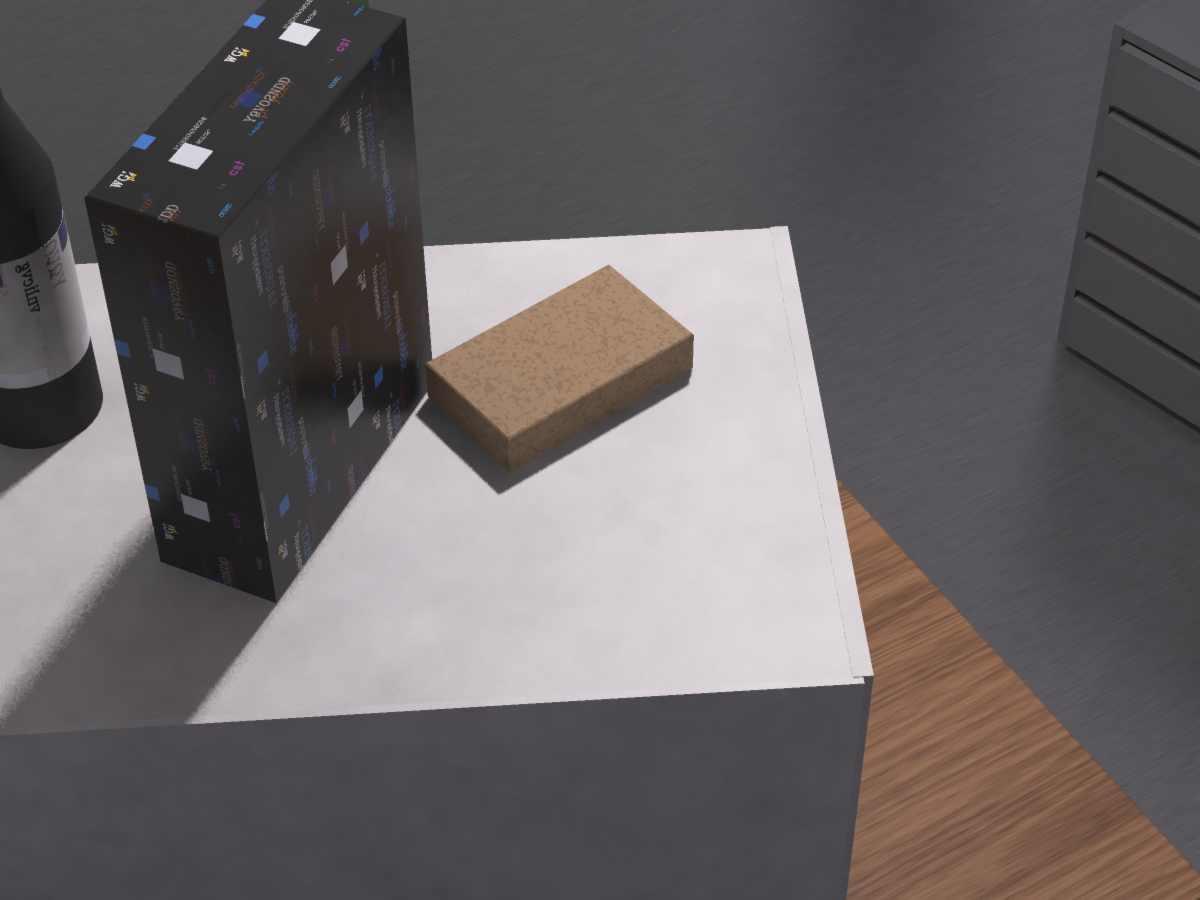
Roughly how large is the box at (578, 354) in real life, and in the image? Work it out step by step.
Physical span ≈ 11.4 cm
Edge pixels: (457, 423), (660, 308)
Apparent span = √((660 - 457)² + (423 - 308)²) = 233 px
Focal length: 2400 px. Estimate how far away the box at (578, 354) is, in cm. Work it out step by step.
Depth = focal length · physical span / apparent span = 2400 · 11.4 / 233 = 117.4 cm
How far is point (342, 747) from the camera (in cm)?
103.2
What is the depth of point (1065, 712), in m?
2.430
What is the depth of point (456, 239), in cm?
293.6
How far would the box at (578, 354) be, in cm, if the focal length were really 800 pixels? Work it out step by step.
Depth = focal length · physical span / apparent span = 800 · 11.4 / 233 = 39.1 cm
